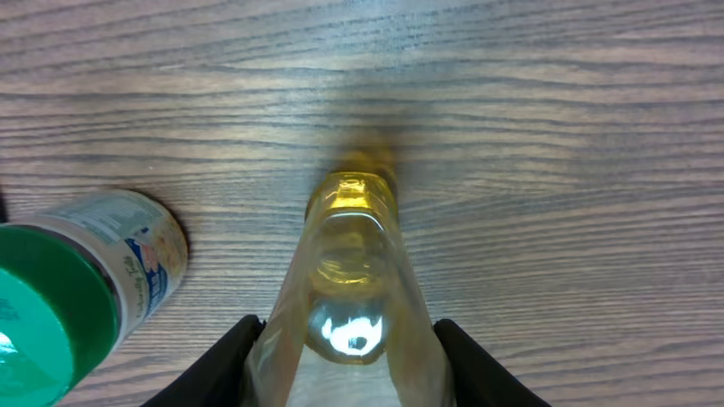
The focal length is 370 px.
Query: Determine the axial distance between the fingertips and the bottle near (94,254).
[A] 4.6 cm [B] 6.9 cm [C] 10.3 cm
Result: [A] 4.6 cm
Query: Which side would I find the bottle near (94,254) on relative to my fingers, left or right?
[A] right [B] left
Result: [B] left
